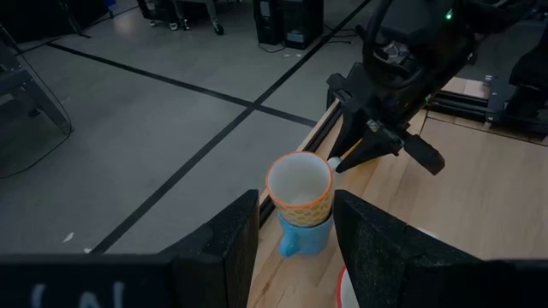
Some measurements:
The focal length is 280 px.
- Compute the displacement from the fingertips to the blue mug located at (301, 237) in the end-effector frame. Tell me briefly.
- Approximately 26 mm right, 191 mm down and 240 mm forward.
